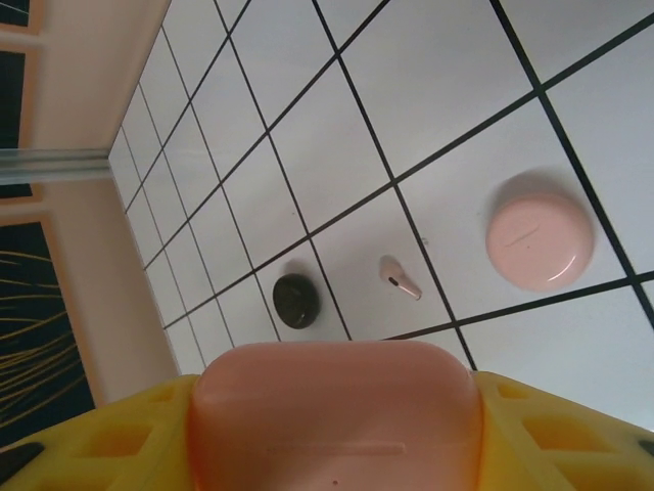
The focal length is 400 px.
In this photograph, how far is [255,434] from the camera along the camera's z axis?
0.077 m

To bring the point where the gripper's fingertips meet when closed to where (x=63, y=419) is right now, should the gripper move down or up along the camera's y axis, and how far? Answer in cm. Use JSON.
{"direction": "down", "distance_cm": 21.1}

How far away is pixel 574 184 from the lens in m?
0.193

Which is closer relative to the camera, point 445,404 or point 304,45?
point 445,404

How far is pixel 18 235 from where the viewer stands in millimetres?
618

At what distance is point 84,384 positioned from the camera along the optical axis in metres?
0.605

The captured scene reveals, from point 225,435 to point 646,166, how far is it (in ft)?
0.650

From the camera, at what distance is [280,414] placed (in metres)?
0.077

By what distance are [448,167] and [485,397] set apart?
183 mm

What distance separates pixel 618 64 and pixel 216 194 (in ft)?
1.189

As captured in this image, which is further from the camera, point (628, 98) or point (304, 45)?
point (304, 45)

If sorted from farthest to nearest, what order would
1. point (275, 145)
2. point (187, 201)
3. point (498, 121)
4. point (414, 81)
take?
point (187, 201)
point (275, 145)
point (414, 81)
point (498, 121)

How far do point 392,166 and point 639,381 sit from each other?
0.175 m

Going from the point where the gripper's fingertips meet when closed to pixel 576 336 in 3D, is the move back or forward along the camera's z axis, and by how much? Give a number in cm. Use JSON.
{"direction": "forward", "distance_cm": 11.3}

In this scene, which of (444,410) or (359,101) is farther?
(359,101)

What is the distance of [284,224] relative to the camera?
0.362m

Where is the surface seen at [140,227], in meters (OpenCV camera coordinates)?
(-0.289, -0.034, 0.624)

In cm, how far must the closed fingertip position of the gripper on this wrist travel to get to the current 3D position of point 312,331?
27.5

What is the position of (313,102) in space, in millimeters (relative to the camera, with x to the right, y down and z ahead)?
(-10, -112, 308)

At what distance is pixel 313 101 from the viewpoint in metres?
0.307

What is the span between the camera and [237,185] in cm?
40.5

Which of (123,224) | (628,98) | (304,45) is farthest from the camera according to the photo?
(123,224)

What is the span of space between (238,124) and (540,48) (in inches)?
10.50

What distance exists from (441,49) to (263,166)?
0.191 m

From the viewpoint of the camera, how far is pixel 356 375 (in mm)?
79

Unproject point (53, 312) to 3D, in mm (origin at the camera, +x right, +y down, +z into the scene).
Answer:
(-418, 96, 612)

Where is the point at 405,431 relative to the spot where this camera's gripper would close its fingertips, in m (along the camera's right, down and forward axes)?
(0.013, 0.000, -0.016)
